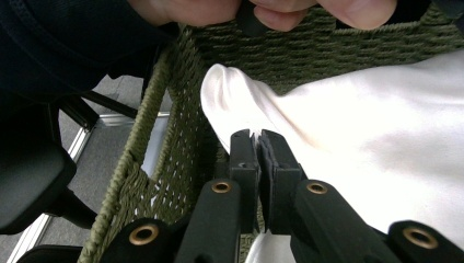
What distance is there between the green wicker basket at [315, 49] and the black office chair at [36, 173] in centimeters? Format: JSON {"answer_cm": 31.3}
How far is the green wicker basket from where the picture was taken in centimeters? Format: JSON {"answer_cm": 26.2}
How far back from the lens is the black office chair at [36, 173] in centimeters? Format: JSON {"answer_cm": 22.9}
